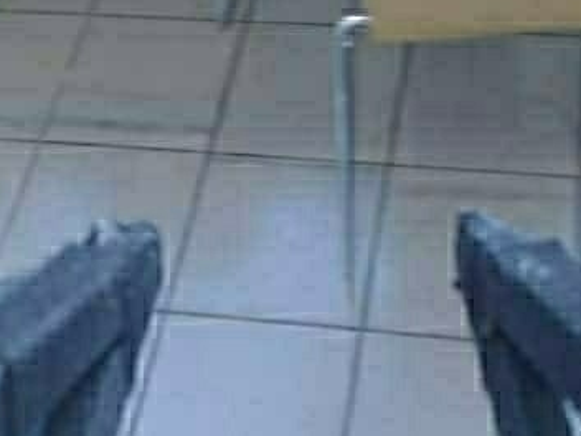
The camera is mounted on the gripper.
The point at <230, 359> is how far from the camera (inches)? Its depth is about 55.8 inches.
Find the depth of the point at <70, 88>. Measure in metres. The depth is 1.707 metres.
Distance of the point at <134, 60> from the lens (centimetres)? Approximately 171.9 centimetres.
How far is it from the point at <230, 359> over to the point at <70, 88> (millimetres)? Approximately 559 millimetres.
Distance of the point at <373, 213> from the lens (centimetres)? It's 150.5 centimetres away.
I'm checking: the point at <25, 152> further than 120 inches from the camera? No.
